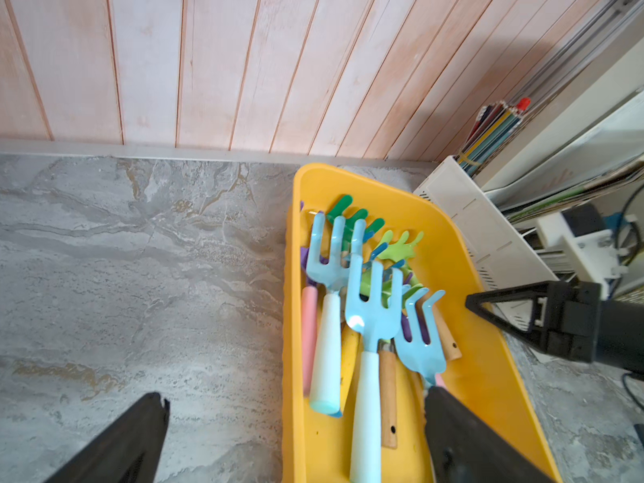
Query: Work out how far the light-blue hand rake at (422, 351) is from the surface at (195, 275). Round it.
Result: Roughly 25 centimetres.
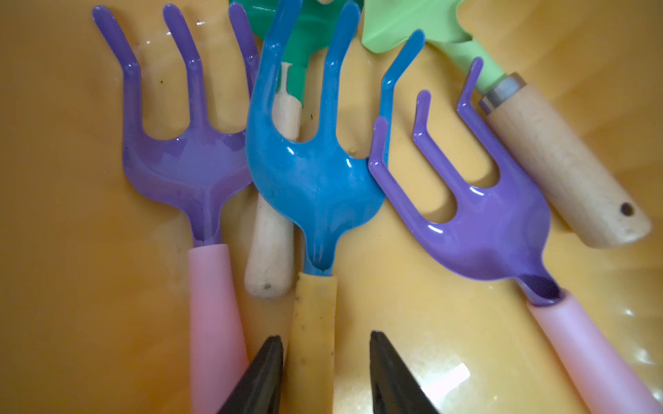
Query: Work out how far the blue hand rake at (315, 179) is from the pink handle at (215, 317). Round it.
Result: Roughly 7 centimetres.
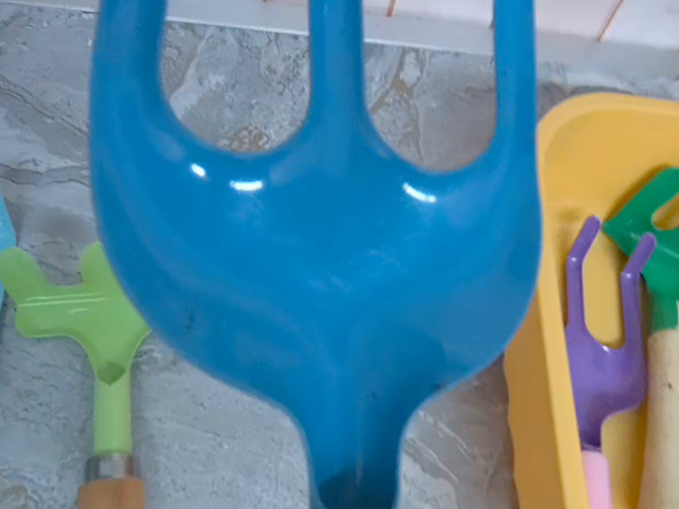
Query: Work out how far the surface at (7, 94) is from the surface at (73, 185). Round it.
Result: Roughly 6 centimetres.
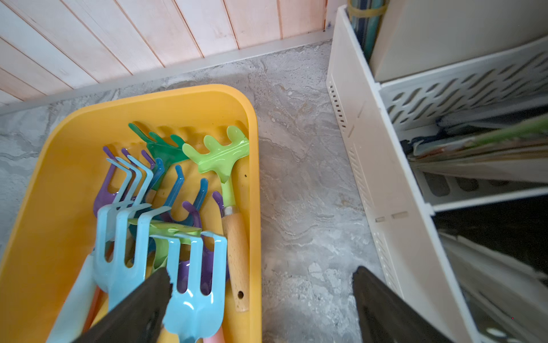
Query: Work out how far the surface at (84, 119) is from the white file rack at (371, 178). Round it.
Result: Roughly 31 centimetres.
